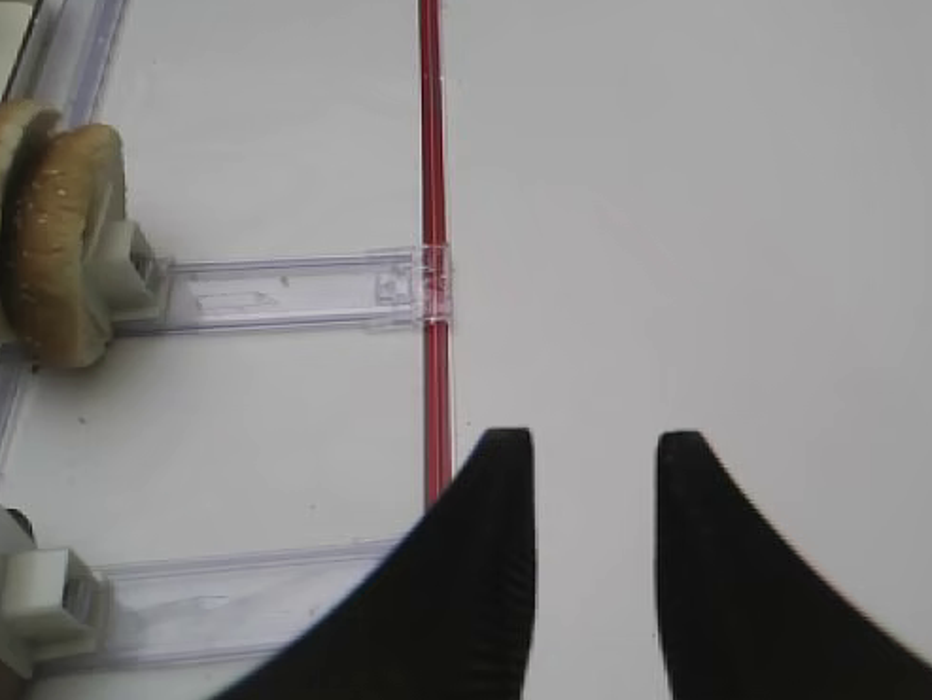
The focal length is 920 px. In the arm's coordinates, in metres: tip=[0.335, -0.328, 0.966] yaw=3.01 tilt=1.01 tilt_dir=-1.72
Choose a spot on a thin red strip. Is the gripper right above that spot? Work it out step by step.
Thin red strip: pixel (435, 222)
Spot straight below the gripper: below the picture
Offset right in the picture ≈ -0.066 m
Offset up in the picture ≈ 0.216 m
Picture right, in the arm's axes = (cos(yaw), sin(yaw)) = (cos(3.01), sin(3.01)) = (-0.991, 0.131)
Picture up, in the arm's axes = (-sin(yaw), cos(yaw)) = (-0.131, -0.991)
Move = offset right × picture right + offset up × picture up = -0.066 × (-0.991, 0.131) + 0.216 × (-0.131, -0.991) = (0.037, -0.223) m
New position = tip + move = (0.335, -0.328) + (0.037, -0.223) = (0.372, -0.551) m
Length of the move = √(0.037² + (-0.223)²) = 0.226 m
Lined up (within 0.02 m)? 0.226 ≥ 0.02, so no
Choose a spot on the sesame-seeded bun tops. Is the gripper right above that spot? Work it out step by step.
Sesame-seeded bun tops: pixel (57, 237)
Spot straight below the gripper: below the picture
Offset right in the picture ≈ -0.175 m
Offset up in the picture ≈ 0.143 m
Picture right, in the arm's axes = (cos(yaw), sin(yaw)) = (cos(3.01), sin(3.01)) = (-0.991, 0.131)
Picture up, in the arm's axes = (-sin(yaw), cos(yaw)) = (-0.131, -0.991)
Move = offset right × picture right + offset up × picture up = -0.175 × (-0.991, 0.131) + 0.143 × (-0.131, -0.991) = (0.155, -0.165) m
New position = tip + move = (0.335, -0.328) + (0.155, -0.165) = (0.490, -0.493) m
Length of the move = √(0.155² + (-0.165)²) = 0.226 m
Lined up (within 0.02 m)? 0.226 ≥ 0.02, so no
